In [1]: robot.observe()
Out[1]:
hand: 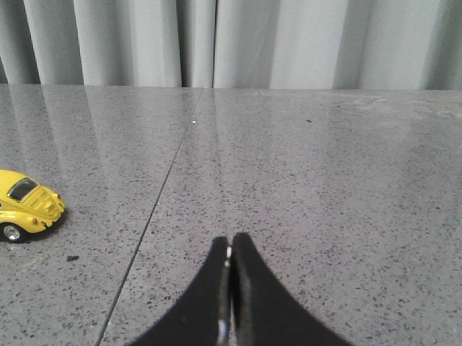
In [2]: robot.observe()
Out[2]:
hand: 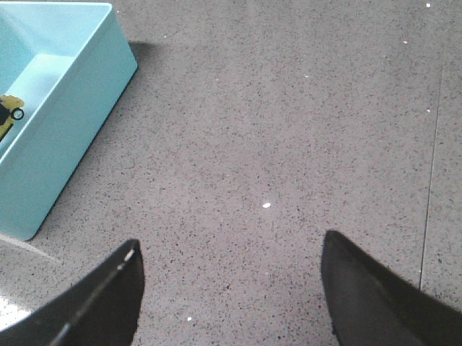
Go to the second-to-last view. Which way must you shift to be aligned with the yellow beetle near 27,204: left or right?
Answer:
Left.
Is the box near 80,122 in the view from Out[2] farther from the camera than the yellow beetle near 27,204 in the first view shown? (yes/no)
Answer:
Yes.
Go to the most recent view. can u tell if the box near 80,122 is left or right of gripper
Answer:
Left.
